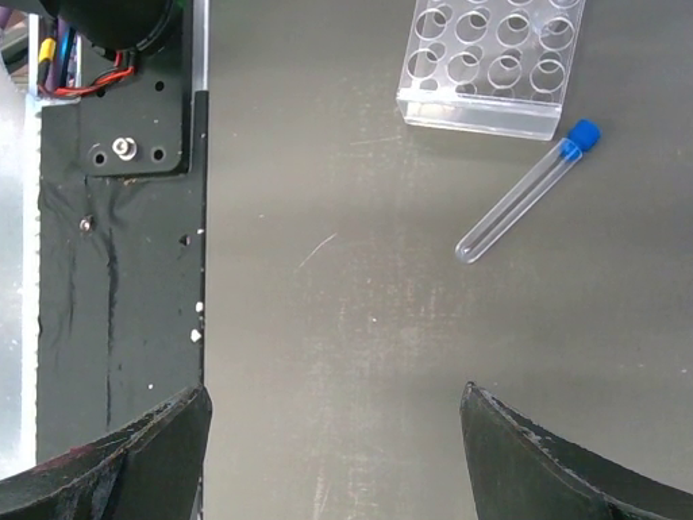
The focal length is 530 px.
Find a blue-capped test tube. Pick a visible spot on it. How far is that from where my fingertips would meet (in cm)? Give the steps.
Where the fingertips would meet: at (335, 400), depth ≈ 14.9 cm
Blue-capped test tube: at (584, 135), depth ≈ 25.0 cm
Forward = object depth − fingertip depth = 25.0 − 14.9 = 10.1 cm
Right of the fingertips ≈ 11.6 cm
Down from the fingertips ≈ -11.2 cm
Straight-line distance = √(forward² + right² + down²) = √(10.1² + 11.6² + (-11.2)²) = 19.0 cm
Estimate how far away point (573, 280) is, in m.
0.26
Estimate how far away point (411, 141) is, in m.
0.28
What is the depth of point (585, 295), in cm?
26.1
